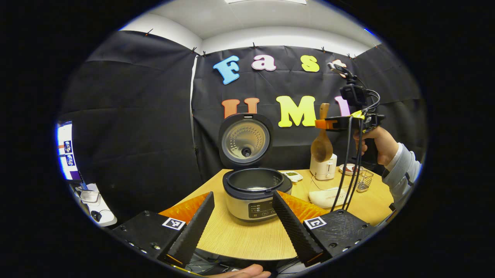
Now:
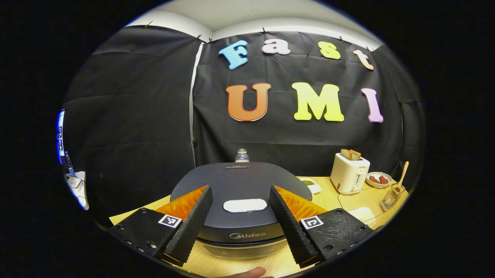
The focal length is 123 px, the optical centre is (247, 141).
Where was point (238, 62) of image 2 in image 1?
[231, 77]
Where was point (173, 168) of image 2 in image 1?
[180, 172]
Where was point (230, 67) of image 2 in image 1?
[224, 82]
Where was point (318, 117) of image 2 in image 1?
[297, 124]
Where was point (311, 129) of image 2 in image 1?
[292, 133]
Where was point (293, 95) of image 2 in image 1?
[277, 107]
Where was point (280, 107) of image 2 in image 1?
[267, 118]
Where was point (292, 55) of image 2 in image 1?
[277, 71]
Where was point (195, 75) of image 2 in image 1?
[193, 88]
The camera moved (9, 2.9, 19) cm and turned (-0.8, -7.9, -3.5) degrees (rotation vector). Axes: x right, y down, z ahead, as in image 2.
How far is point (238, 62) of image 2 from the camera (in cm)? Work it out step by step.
Match in image 1: (231, 77)
Lens distortion: too large to triangulate
Depth by eye ≈ 74.2 cm
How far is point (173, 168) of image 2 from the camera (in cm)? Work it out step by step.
Match in image 1: (180, 172)
Lens distortion: too large to triangulate
Depth by eye ≈ 75.0 cm
